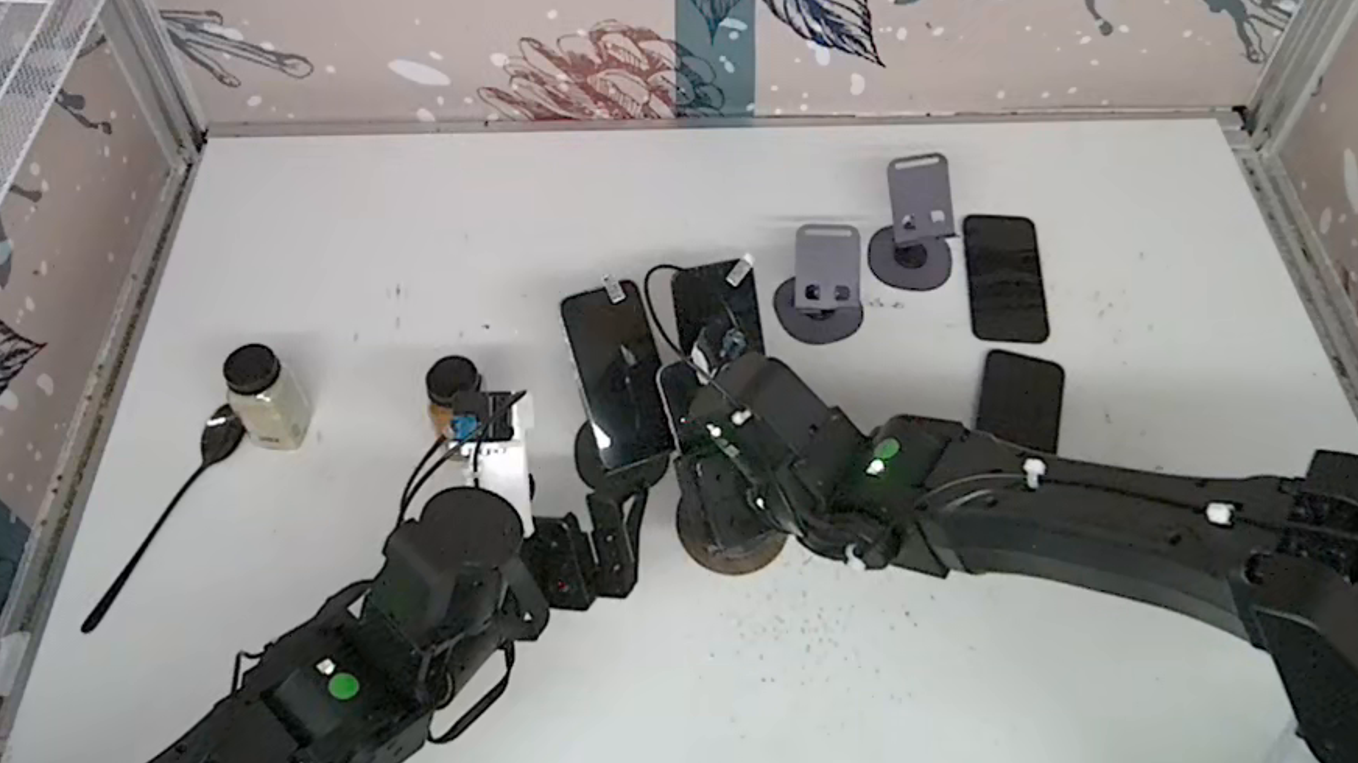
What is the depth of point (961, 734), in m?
0.83
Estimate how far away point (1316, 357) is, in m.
1.05
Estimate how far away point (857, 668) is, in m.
0.86
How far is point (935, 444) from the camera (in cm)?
63.9
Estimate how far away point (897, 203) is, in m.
1.06
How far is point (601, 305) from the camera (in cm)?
92.7
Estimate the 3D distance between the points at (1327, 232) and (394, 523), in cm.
103.0
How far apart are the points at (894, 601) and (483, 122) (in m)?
0.68
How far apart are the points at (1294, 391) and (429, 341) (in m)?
0.79
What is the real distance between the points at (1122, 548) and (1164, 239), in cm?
69.2
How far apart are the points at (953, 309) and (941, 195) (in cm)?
11.1
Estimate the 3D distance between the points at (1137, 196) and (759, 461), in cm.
69.0
